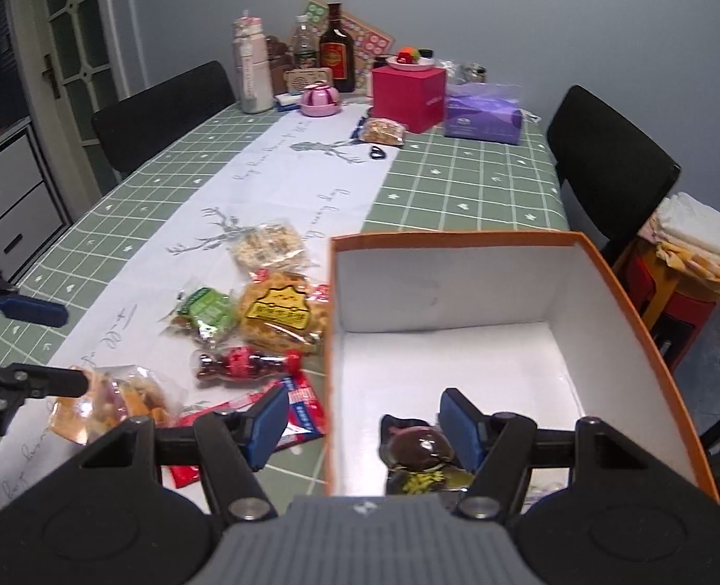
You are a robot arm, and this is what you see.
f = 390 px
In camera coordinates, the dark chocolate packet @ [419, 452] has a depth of 25.6 cm.
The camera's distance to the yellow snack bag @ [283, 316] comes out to 35.4 cm.
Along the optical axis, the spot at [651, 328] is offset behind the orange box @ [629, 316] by 54.5 cm.
